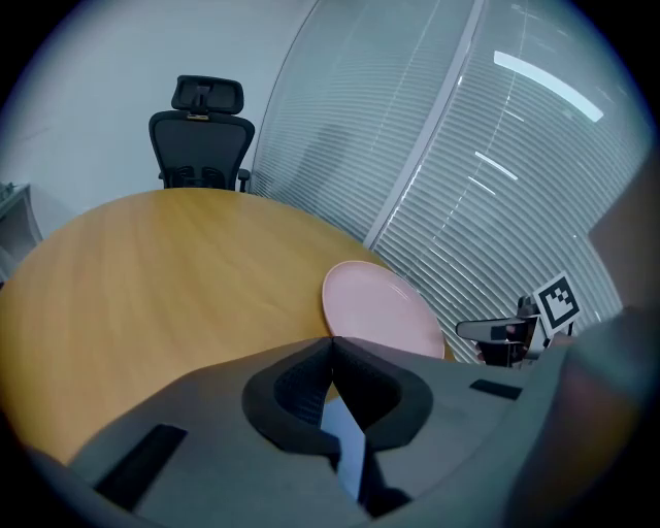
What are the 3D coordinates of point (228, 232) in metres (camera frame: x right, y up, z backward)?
(-0.226, 0.065, -0.305)

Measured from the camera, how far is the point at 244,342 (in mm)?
160

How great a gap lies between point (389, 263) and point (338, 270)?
1.031ft

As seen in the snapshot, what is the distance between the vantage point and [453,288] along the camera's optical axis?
1.341 ft

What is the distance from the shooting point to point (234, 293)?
0.20 metres

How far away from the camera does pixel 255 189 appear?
1122 millimetres

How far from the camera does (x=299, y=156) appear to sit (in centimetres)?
72.1

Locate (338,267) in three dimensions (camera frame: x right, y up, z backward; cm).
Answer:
(1.5, -1.1, -30.2)

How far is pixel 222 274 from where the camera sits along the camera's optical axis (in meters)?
0.22

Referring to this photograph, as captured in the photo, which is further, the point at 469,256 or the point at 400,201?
the point at 400,201

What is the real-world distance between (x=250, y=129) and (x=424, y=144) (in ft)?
2.50

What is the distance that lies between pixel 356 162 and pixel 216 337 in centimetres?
65.5

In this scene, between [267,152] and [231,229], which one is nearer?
[231,229]

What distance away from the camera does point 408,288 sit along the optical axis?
1.109ft

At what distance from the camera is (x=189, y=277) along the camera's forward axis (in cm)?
18.8

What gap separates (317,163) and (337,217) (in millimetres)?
288

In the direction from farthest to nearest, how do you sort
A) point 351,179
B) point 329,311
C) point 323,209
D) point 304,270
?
point 323,209 > point 351,179 > point 304,270 > point 329,311

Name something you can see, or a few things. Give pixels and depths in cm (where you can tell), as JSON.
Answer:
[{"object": "pink plate", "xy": [382, 310], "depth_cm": 28.7}, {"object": "black office chair", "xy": [202, 129]}, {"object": "blue plate", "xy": [344, 444]}]
